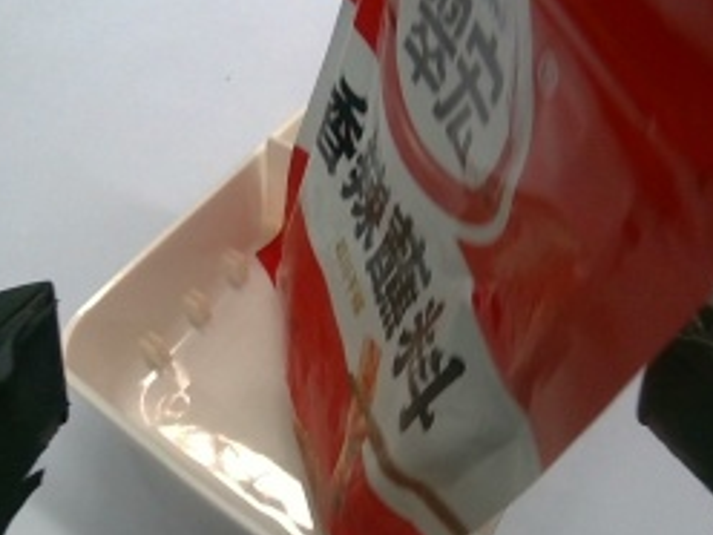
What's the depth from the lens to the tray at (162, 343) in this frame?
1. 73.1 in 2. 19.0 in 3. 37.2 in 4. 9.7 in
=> 4. 9.7 in
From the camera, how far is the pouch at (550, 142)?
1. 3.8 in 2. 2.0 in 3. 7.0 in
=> 1. 3.8 in
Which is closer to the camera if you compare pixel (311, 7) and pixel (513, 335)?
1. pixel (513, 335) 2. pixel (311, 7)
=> 1. pixel (513, 335)
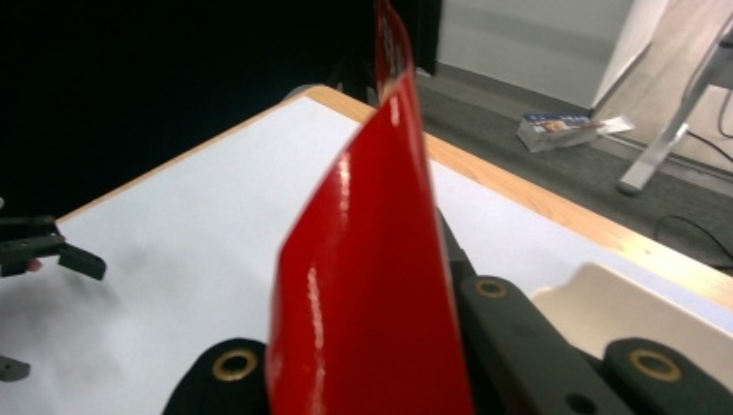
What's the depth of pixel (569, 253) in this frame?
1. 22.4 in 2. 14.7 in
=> 2. 14.7 in
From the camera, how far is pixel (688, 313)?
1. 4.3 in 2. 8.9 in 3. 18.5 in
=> 2. 8.9 in
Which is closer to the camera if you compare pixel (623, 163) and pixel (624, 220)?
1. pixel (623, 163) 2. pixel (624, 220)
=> 2. pixel (624, 220)
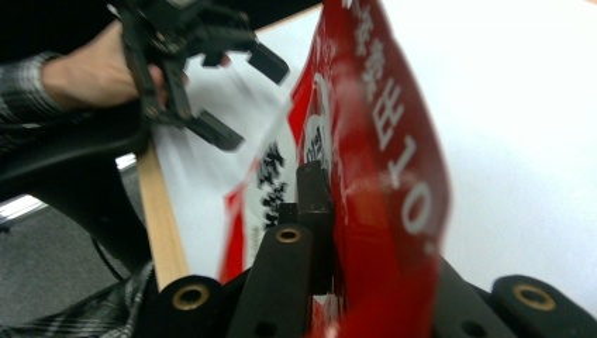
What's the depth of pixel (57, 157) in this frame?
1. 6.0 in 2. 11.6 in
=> 2. 11.6 in
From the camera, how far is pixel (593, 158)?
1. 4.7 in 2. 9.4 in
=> 2. 9.4 in
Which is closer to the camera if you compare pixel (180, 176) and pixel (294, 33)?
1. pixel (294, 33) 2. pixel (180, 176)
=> 2. pixel (180, 176)
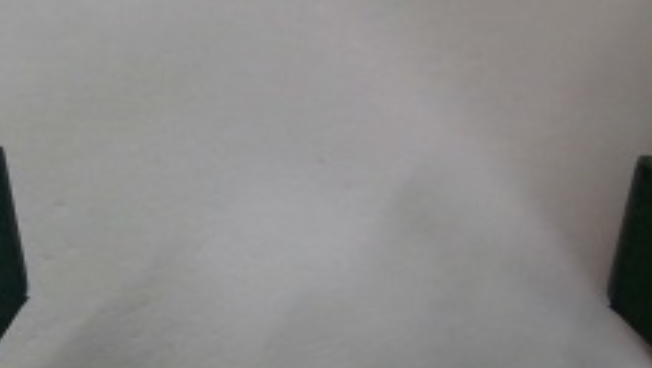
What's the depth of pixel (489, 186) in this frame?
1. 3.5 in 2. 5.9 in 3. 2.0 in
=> 2. 5.9 in
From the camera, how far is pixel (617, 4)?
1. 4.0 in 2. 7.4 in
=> 2. 7.4 in
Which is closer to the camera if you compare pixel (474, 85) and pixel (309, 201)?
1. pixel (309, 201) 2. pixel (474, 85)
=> 1. pixel (309, 201)
